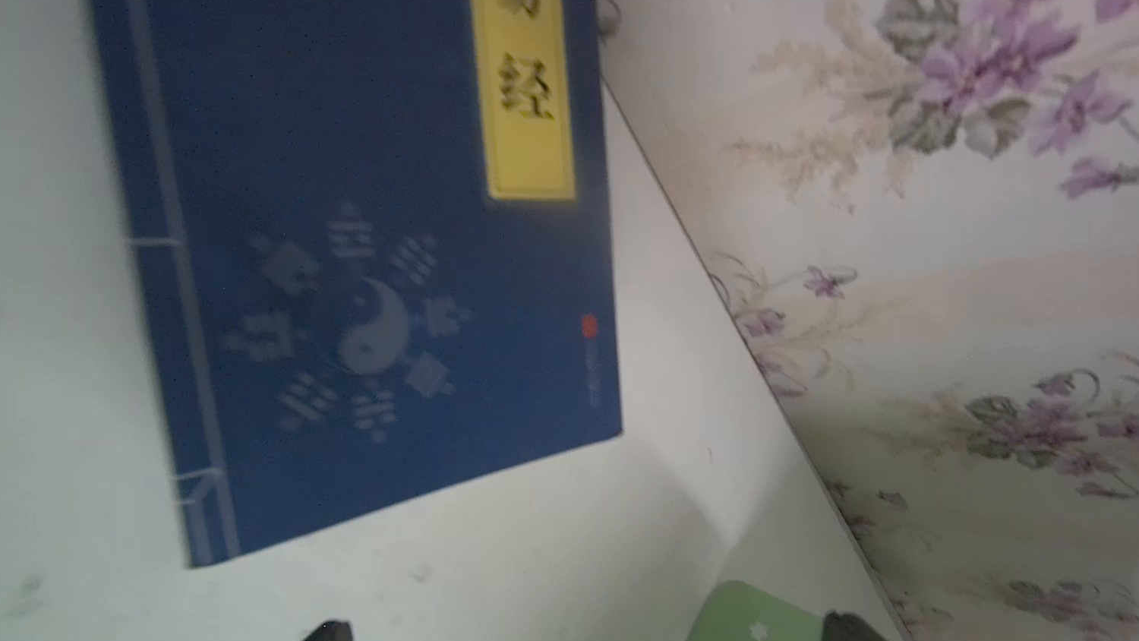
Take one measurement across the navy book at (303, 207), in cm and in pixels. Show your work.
True size ≈ 13.1 cm
Edge pixels: (130, 236), (603, 157)
Size in the image = √((603 - 130)² + (236 - 157)²) = 480 px
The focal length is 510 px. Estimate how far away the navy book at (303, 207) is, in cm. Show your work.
Depth = focal length × true size / size in the image = 510 × 13.1 / 480 = 13.9 cm
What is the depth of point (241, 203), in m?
0.12
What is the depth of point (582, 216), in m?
0.18
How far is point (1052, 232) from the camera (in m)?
0.20
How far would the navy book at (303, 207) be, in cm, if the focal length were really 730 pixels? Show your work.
Depth = focal length × true size / size in the image = 730 × 13.1 / 480 = 19.9 cm
